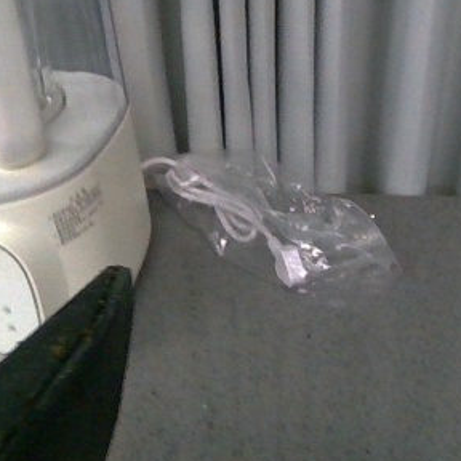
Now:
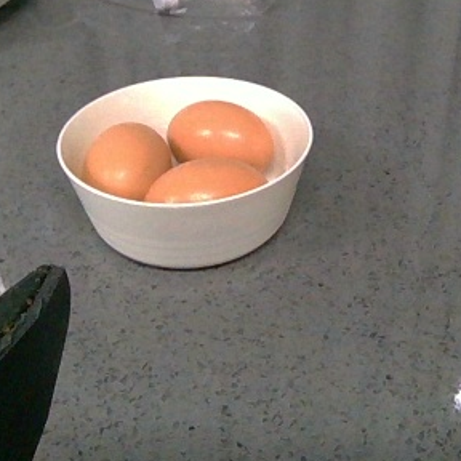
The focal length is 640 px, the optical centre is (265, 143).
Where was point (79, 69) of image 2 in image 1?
[223, 400]
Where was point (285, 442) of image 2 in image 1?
out of view
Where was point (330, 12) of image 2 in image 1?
[459, 282]
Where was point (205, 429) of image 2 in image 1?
out of view
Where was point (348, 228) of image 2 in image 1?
out of view
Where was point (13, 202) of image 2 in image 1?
out of view
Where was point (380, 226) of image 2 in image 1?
out of view
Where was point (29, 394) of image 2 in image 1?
on the gripper
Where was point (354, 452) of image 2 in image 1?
out of view
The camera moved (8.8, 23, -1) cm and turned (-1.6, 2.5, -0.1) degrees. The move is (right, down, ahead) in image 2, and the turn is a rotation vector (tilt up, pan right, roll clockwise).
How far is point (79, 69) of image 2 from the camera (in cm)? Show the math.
In image 1: (223, 400)
Lens distortion: small
With the camera's turn undone = (223, 400) rotated by (1.6, -2.5, 0.1) degrees = (195, 380)
Disparity in y = 380 - 69 = 311 px
Pixels from centre = 380 - 143 = 237 px
Depth = (focal length * move down - pixels from centre * move ahead) / disparity = (640 * 23 - 237 * (-1)) / 311 = (14720 - (-237)) / 311 = 14957 / 311 = 48.1 cm
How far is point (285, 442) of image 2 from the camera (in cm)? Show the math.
In image 1: out of view, so can't triangulate
Depth ~ 21.5 cm
